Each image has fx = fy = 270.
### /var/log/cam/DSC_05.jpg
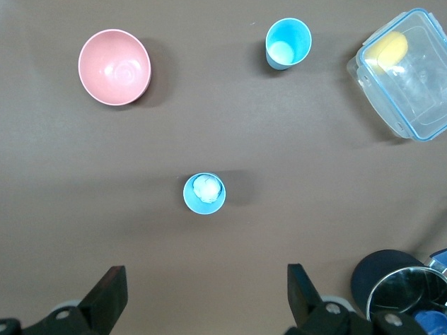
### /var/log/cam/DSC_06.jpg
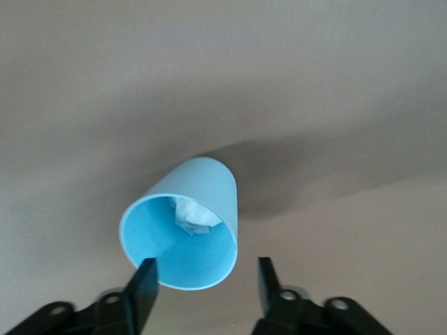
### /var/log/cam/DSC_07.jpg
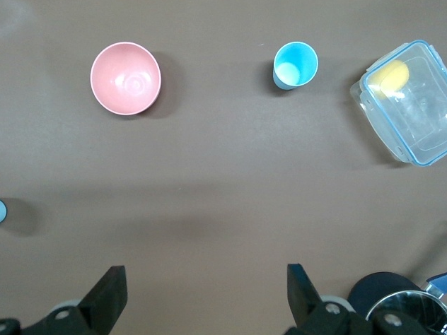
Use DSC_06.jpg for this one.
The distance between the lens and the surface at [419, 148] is 20.2 centimetres.
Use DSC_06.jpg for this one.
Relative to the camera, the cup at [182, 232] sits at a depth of 22.6 centimetres.
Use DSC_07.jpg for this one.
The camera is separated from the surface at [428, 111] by 49.7 centimetres.
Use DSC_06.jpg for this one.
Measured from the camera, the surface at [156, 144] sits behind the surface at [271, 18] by 4.9 centimetres.
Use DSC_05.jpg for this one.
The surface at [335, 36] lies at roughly 52.7 centimetres from the camera.
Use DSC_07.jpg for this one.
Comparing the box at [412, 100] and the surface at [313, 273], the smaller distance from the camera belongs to the box at [412, 100].
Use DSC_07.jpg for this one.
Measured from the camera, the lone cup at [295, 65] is 54.3 centimetres away.
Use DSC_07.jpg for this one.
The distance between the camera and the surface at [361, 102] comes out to 52.2 centimetres.
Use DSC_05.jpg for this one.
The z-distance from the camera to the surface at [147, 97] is 55.5 centimetres.
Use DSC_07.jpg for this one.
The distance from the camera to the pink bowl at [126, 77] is 55.5 centimetres.
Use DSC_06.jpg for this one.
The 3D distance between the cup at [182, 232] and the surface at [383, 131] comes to 17.4 centimetres.
